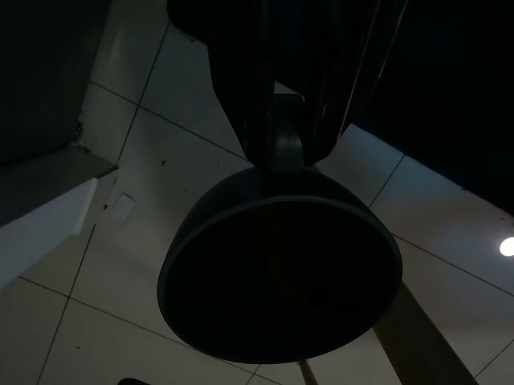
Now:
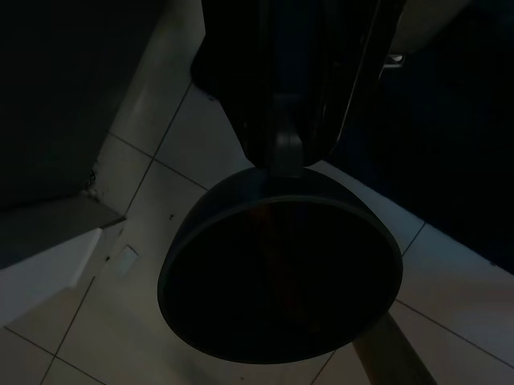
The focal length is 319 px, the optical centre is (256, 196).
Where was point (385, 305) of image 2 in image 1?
on the gripper
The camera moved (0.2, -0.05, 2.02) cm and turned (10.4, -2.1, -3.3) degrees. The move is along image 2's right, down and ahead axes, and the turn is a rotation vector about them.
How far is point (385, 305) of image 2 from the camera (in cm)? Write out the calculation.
Same point in image 1: it moves with the camera, so can't triangulate
Depth by eye ≈ 10.4 cm
